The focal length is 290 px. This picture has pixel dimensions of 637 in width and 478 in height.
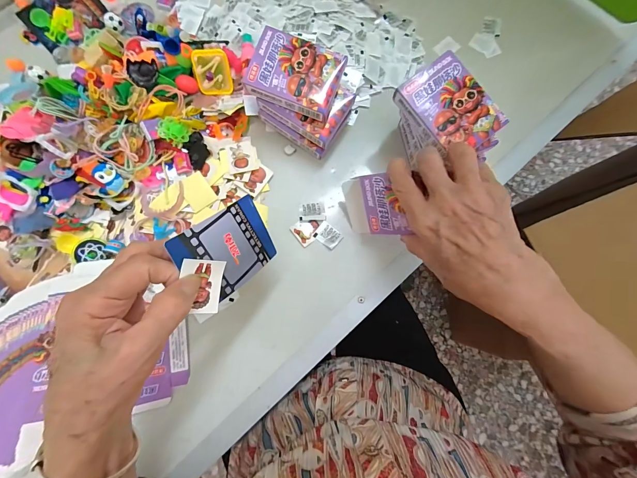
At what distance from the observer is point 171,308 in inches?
7.02

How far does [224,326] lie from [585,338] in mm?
324

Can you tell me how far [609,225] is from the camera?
0.336 m

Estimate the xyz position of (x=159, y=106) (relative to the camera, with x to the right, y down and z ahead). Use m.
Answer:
(-0.193, -0.160, 0.350)

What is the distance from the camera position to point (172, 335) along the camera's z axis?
32.0cm

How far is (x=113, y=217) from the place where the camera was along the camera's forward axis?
342mm

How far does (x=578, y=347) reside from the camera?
21.1 centimetres

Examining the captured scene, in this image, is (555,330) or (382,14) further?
(382,14)

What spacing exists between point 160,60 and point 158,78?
0.062 feet

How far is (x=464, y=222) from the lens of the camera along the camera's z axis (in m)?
0.212

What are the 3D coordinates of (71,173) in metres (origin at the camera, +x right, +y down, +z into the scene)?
(-0.278, -0.074, 0.325)

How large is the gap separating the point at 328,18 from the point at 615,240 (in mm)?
431

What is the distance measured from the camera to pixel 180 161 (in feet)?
1.096

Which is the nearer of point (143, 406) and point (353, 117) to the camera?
point (143, 406)

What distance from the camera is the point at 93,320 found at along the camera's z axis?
0.542ft

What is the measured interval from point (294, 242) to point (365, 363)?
0.693ft

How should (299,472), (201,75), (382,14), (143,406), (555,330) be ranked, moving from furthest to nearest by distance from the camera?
(382,14) > (201,75) > (143,406) > (299,472) > (555,330)

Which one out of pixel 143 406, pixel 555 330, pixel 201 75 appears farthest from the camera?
pixel 201 75

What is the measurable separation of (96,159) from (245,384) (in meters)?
0.303

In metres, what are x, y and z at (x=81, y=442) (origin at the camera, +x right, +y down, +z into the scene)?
(-0.132, 0.114, 0.161)

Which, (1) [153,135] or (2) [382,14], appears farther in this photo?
(2) [382,14]

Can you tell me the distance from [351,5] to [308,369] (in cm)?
45.6

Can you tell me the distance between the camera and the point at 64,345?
0.160 m
